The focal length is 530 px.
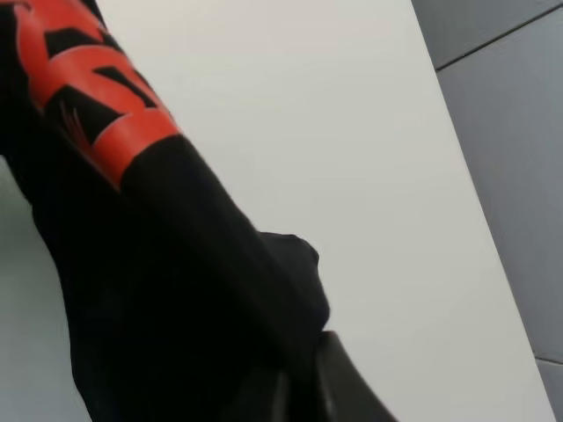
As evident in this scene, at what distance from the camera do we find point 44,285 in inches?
15.19

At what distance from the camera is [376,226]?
1.569 feet

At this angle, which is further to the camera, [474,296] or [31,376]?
[474,296]

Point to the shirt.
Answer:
(157, 282)

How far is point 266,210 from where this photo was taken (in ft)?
1.48

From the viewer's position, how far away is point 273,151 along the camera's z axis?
45.0 centimetres

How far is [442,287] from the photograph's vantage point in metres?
0.51

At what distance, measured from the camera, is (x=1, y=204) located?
1.243 ft

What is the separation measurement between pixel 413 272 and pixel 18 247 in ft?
1.08

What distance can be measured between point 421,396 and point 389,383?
38 millimetres

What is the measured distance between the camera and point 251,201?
1.466ft

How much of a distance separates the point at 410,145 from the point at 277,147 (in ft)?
0.43

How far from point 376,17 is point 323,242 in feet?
0.69

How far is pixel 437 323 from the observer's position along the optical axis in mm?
505

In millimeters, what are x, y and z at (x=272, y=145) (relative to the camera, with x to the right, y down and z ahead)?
(-9, -57, 449)

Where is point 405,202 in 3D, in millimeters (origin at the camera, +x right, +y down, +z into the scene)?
(112, -9, 490)
